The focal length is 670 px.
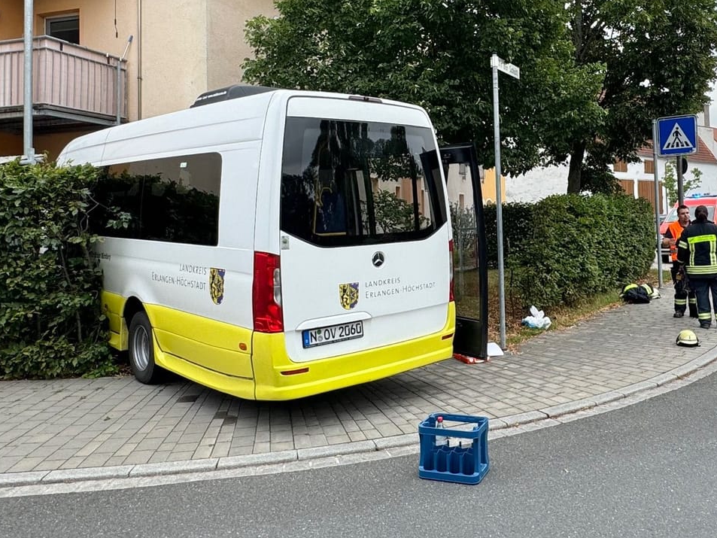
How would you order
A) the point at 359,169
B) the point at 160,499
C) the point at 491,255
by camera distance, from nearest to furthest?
the point at 160,499 < the point at 359,169 < the point at 491,255

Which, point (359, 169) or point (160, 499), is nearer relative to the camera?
point (160, 499)

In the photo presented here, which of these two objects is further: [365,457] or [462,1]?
[462,1]

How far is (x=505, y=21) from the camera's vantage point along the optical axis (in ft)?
26.1

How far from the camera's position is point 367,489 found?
13.8 ft

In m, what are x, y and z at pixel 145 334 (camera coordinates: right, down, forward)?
(-2.13, 0.66, 6.92)

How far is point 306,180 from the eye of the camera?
16.9 feet

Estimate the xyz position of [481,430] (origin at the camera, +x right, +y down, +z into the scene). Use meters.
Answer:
(0.80, 1.04, 4.27)

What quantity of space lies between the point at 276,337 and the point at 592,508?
2436 millimetres

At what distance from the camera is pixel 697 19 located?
40.2 ft

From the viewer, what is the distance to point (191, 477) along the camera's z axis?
15.0ft

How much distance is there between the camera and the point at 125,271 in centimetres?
715

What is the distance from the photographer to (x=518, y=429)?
5250 millimetres

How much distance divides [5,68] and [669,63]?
1201 centimetres

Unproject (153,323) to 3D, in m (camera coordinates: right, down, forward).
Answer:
(-1.94, 0.52, 6.54)

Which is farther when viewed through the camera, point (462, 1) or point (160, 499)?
point (462, 1)

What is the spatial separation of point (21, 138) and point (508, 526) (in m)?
13.1

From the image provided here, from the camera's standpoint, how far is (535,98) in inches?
350

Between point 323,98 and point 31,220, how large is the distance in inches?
144

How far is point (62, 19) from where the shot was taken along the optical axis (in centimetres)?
1400

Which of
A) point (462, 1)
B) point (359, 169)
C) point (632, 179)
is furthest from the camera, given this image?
point (632, 179)

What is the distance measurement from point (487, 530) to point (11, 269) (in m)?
5.67

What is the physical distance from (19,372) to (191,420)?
2.69 metres
